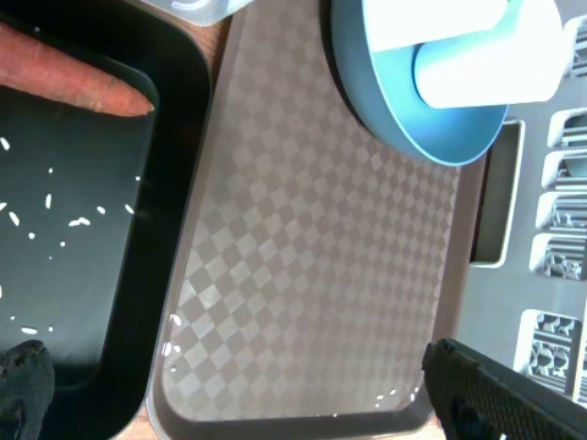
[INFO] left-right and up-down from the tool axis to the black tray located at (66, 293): left 80 mm, down 42 mm
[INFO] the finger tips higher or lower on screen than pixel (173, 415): higher
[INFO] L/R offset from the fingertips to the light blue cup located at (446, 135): right 175 mm
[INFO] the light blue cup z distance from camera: 328 mm
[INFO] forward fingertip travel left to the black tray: 83 mm
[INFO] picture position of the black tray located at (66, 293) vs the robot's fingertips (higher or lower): higher
